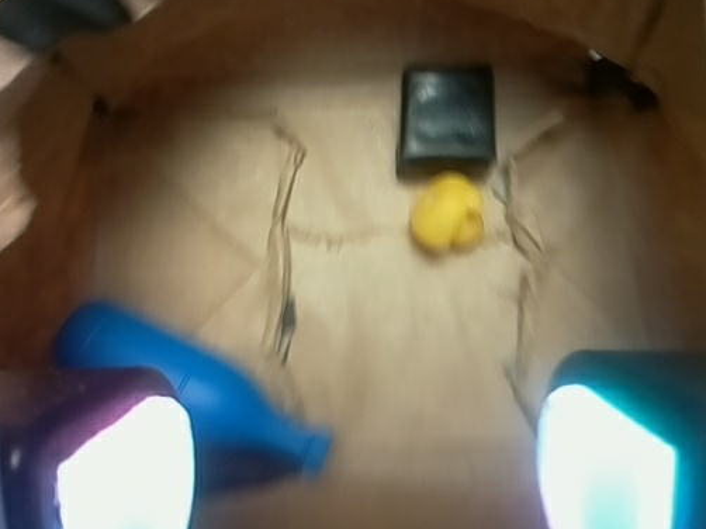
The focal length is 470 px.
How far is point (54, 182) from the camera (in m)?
0.179
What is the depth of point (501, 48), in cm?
21.8
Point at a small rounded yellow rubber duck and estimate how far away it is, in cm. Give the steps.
Location: (447, 213)
Opposite edges: (447, 172), (447, 251)
Size in the image = 251 - 172 = 79 px
Actual size ≈ 3.4 cm
Distance from the camera = focal length * actual size / size in the image = 470 * 3.4 / 79 = 20.2 cm
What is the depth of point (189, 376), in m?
0.167
